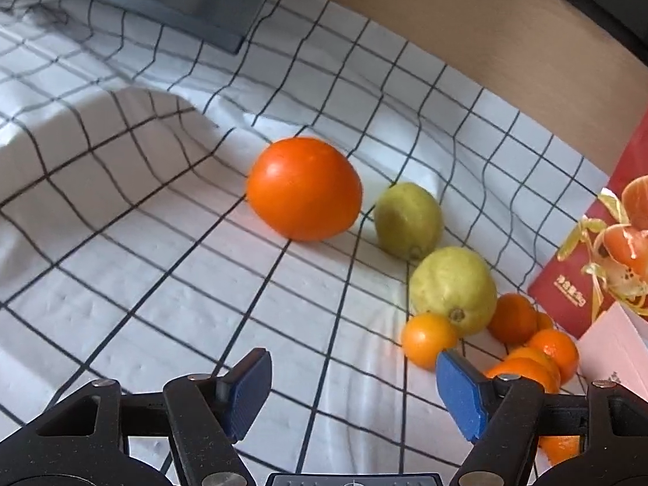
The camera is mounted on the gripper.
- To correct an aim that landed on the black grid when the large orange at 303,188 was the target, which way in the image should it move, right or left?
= right
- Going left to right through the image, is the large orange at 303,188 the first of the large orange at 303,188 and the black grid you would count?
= no
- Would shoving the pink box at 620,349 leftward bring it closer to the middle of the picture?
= yes
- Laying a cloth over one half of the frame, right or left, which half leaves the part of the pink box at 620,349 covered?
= right
